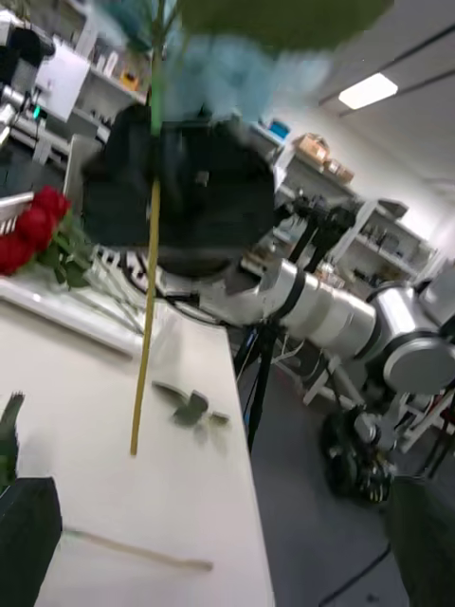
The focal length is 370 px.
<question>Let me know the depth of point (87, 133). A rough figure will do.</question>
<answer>112 inches or so.</answer>
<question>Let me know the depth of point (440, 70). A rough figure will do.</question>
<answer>133 inches or so.</answer>
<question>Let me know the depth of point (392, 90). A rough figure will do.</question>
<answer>160 inches or so.</answer>
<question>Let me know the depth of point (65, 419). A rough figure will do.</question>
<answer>18 inches or so.</answer>
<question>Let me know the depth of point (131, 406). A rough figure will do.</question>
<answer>22 inches or so.</answer>
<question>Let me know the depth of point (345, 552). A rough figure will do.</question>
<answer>66 inches or so.</answer>
